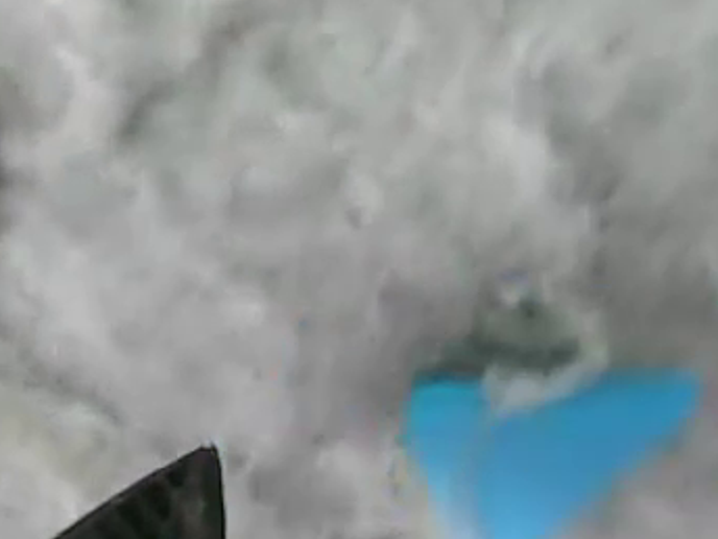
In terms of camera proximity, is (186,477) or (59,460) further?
(59,460)

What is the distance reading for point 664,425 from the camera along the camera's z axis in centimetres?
12.1

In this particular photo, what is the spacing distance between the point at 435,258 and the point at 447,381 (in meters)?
0.02

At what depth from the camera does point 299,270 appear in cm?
11.7

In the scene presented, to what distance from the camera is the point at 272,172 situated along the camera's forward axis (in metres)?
0.11

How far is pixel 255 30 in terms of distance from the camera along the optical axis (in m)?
0.10

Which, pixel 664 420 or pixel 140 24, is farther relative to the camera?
pixel 664 420

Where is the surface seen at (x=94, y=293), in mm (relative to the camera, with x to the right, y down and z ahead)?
(-35, 3, 122)

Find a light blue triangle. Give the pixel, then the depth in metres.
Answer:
(543, 450), 0.125 metres

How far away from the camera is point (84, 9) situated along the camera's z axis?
0.10 meters

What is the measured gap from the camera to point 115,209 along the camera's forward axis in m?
0.11

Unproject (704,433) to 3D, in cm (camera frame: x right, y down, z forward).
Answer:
(4.5, 2.2, 12.8)

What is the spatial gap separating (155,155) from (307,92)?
2.0 cm

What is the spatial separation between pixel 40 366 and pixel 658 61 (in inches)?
3.46

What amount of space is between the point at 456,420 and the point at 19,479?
0.07 metres

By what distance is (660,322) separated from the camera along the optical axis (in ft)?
0.39

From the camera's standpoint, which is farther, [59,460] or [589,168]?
[59,460]

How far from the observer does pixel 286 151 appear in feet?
0.35
